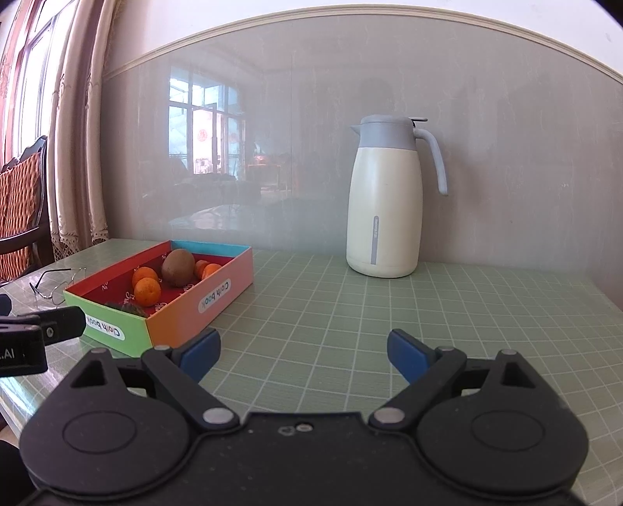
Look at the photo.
Prompt: depth of the kiwi at pixel [178, 267] relative to point [429, 408], how much more
Response: 343 millimetres

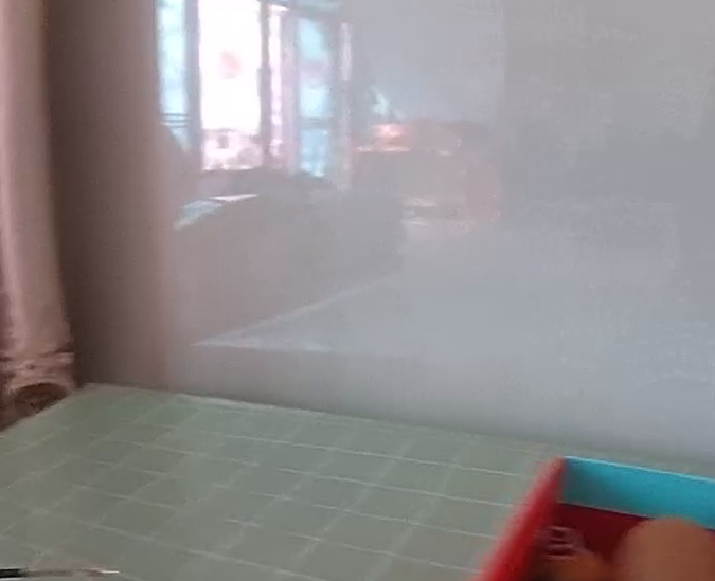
Prompt: depth of point [562, 417] relative to the desk at pixel [219, 525], how much more
Response: 140 millimetres

